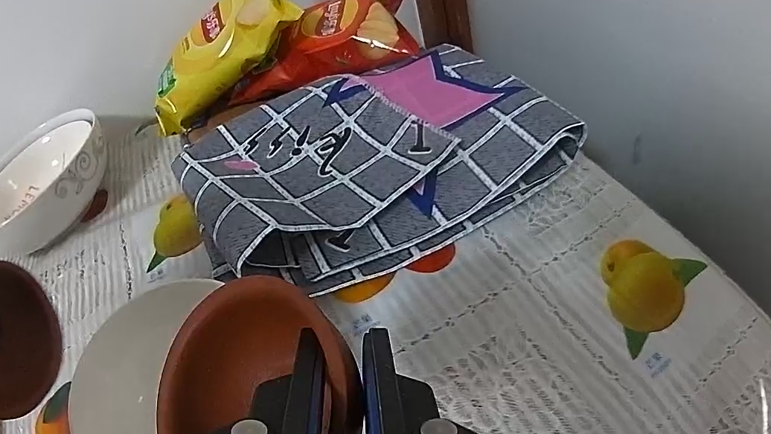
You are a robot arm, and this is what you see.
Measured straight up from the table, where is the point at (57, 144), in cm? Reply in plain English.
It's 4.1 centimeters up.
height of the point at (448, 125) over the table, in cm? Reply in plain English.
It's 3.0 centimeters up.
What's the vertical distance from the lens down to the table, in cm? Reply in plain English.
The camera is at 23.2 centimeters.
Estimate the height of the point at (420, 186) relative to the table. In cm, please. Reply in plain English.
Its height is 2.1 centimeters.
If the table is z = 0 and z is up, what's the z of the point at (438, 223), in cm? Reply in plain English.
It's 1.7 centimeters up.
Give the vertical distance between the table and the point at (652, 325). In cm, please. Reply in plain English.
It's 0.0 centimeters up.
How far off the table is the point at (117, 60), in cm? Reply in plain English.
Its height is 8.3 centimeters.
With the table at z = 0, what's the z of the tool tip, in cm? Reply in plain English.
I'd estimate 11.5 centimeters.
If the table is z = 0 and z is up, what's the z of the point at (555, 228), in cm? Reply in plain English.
Its height is 0.0 centimeters.
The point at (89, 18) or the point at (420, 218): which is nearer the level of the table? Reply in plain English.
The point at (420, 218) is lower.
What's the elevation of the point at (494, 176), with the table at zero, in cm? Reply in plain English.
It's 2.9 centimeters up.
